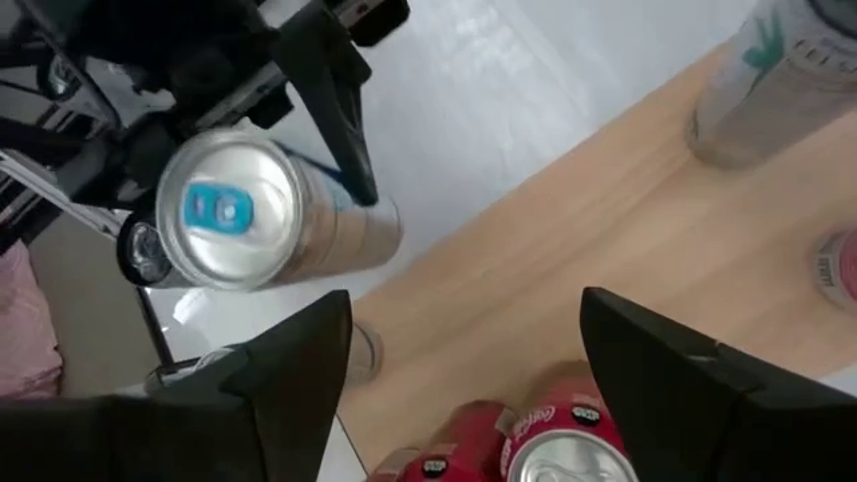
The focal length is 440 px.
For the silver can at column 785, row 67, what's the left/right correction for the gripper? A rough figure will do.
The lateral offset of the silver can at column 785, row 67 from the gripper fingertips is 12 cm to the right.

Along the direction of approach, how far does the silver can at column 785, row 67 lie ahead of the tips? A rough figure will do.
Moving straight along its axis, the tool tip reaches the level of the silver can at column 785, row 67 after 7 cm.

